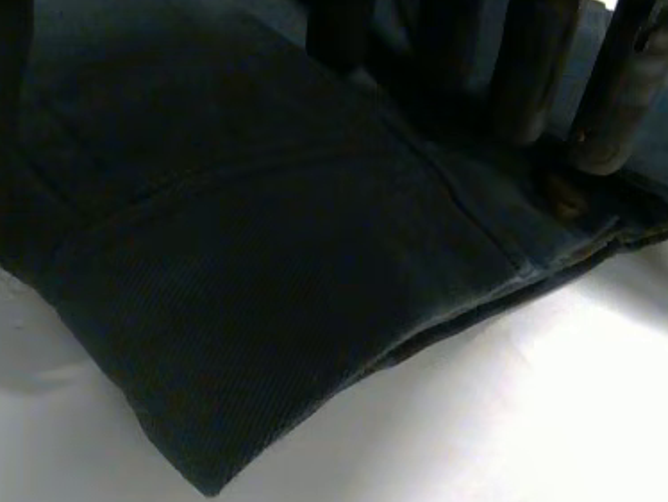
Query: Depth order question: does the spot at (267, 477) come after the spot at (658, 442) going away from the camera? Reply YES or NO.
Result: NO
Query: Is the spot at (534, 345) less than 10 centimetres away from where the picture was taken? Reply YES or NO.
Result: NO
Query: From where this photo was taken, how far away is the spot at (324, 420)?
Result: 12.6 centimetres
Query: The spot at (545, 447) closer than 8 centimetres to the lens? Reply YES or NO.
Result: NO
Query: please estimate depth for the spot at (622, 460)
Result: 15.9 centimetres
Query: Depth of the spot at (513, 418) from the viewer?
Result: 14.9 centimetres
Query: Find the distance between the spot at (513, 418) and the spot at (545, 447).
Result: 0.9 centimetres
